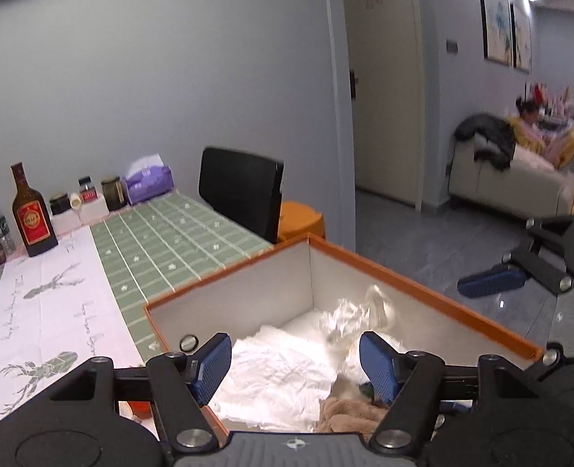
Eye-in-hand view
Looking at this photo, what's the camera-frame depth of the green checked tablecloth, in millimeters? About 691 millimetres.
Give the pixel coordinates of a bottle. <33, 216>
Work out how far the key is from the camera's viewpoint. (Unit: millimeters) Not in this picture.
